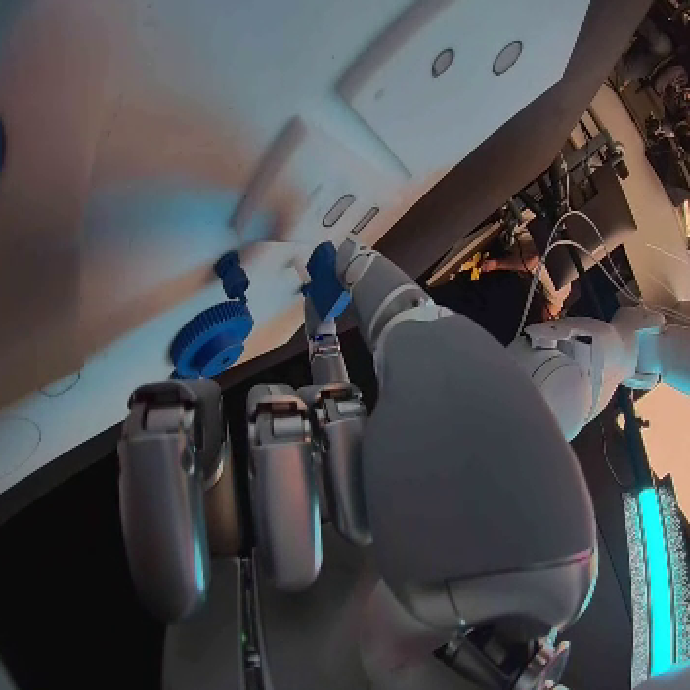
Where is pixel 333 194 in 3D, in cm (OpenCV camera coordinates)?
(-0.7, -6.4, 13.3)

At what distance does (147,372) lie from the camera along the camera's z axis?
0.156 m

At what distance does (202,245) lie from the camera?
0.112m

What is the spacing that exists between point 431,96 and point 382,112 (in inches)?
1.16

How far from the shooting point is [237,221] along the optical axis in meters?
0.112

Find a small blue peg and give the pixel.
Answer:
(325, 276)

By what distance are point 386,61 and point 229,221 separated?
0.276 ft

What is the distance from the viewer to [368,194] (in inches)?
6.18

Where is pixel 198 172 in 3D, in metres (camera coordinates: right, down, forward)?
(-0.053, -0.049, 0.081)

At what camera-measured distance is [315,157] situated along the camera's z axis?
103 millimetres

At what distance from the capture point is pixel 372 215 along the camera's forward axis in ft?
0.605

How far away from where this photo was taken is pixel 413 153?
141 millimetres

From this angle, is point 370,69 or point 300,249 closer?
point 370,69

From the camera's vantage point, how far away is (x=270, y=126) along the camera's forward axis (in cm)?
8.4

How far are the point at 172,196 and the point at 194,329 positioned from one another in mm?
85

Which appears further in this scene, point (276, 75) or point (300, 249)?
point (300, 249)

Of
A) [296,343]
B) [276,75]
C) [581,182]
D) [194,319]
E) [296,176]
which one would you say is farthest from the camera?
[581,182]

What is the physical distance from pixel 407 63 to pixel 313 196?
66 mm
